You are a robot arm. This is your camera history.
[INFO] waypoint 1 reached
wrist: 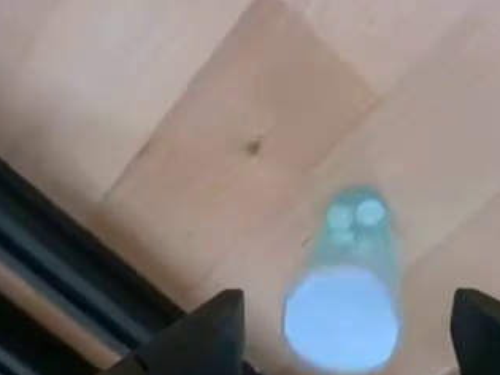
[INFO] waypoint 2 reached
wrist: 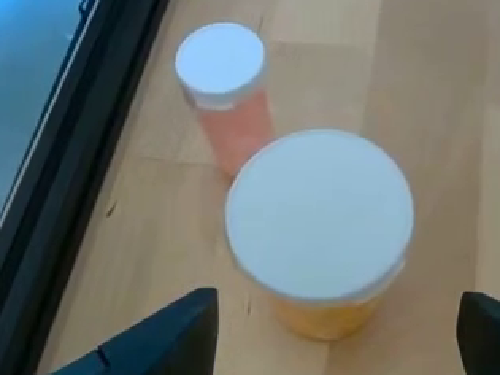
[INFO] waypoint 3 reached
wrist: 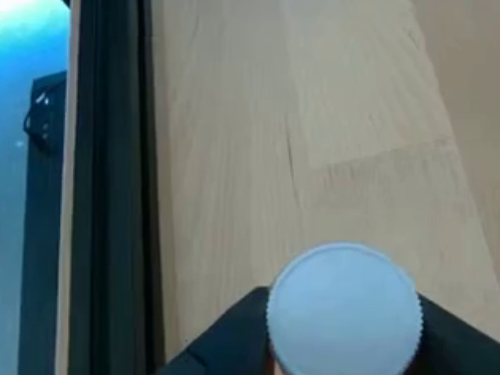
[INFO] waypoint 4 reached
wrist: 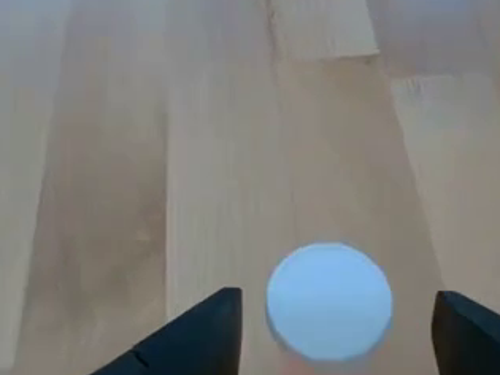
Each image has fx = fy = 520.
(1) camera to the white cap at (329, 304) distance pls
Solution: 10.1 cm
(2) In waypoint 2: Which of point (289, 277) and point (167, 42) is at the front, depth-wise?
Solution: point (289, 277)
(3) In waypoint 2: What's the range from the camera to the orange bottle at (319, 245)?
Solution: 11.6 cm
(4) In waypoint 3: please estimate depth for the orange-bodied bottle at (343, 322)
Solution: 8.2 cm
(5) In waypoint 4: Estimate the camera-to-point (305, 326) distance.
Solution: 9.9 cm
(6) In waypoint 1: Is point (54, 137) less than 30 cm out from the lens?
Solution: yes
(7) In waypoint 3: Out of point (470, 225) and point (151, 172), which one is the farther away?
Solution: point (151, 172)
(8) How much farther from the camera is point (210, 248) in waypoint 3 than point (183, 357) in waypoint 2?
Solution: 8.2 cm
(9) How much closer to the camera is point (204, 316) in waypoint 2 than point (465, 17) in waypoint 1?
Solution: 5.1 cm
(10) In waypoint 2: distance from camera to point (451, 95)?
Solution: 20.7 cm
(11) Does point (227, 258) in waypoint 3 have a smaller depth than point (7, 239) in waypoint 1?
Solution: yes
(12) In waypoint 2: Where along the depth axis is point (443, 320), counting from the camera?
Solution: 16.6 cm
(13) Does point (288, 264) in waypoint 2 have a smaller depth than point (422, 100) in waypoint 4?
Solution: yes
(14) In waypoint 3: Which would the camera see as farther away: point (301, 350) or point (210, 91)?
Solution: point (210, 91)
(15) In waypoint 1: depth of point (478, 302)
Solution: 9.1 cm
